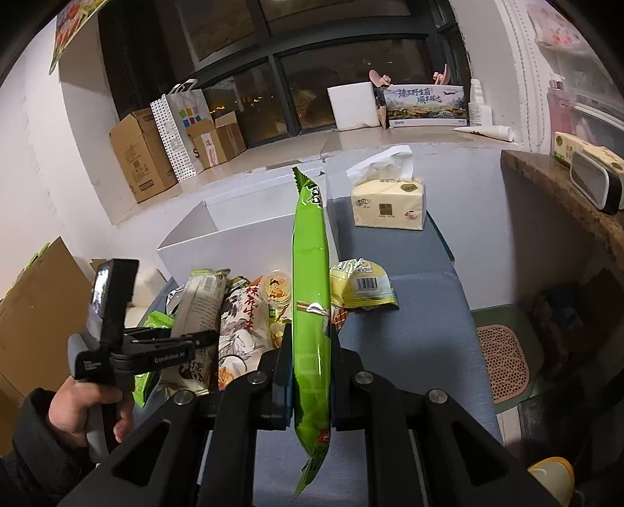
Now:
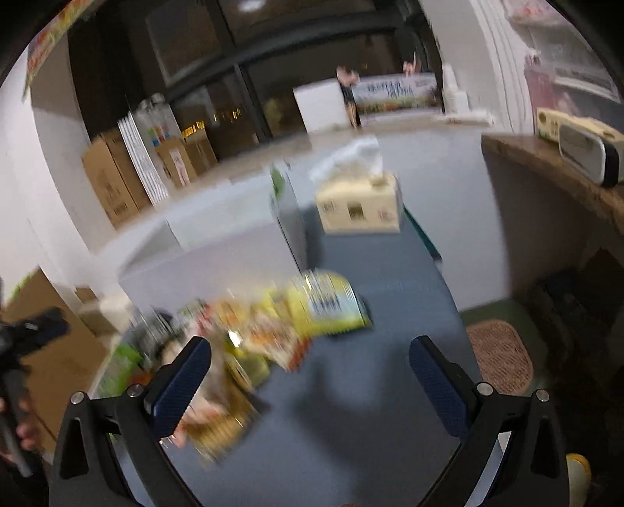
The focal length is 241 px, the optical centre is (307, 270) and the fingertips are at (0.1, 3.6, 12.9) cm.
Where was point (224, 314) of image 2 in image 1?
[270, 288]
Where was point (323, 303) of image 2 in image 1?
[365, 284]
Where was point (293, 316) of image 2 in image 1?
[336, 292]
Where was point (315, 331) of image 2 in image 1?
[354, 306]
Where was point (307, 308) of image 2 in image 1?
[353, 285]
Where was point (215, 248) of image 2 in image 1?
[254, 229]
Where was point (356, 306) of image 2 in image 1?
[389, 289]
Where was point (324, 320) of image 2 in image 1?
[364, 297]
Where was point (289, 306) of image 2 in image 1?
[333, 284]
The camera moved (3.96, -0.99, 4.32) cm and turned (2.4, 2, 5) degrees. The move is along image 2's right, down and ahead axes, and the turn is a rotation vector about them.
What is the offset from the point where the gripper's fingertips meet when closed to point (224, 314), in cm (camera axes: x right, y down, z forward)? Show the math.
In image 1: (270, 288)
Lens distortion: too large to triangulate
Estimated depth ≈ 25.9 cm
Right of the camera ≈ -9.4 cm
Down from the camera ≈ 5.1 cm
Offset = (right, down, depth) − fingertips = (-9.4, 5.1, 25.9) − (0.1, 3.6, 12.9) = (-9.5, 1.5, 13.0) cm
Between the fingers? no
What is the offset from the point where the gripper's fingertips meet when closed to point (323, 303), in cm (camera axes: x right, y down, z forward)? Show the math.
In image 1: (365, 284)
Lens distortion: small
With the camera's turn undone = (365, 284) rotated by (-2.4, -2, -5) degrees = (358, 289)
Parallax in x = 358 − 323 = 35 px
Pixels from centre = 358 − 307 = 51 px
Depth = (focal length × move right − pixels from centre × move ahead) / parallax = (241 × 3.96 − 51 × 4.32) / 35 = (954.36 − 220.32) / 35 = 734.04 / 35 = 21.0 cm
Right of the camera = (x − centre x) × depth / focal length = (323 − 307) × 21.0 / 241 = 1.4 cm
Down from the camera = (y − centre y) × depth / focal length = (303 − 270) × 21.0 / 241 = 2.9 cm
Offset = (right, down, depth) − fingertips = (1.4, 2.9, 21.0) − (0.1, 3.6, 12.9) = (1.3, -0.7, 8.1) cm
Between the fingers? no
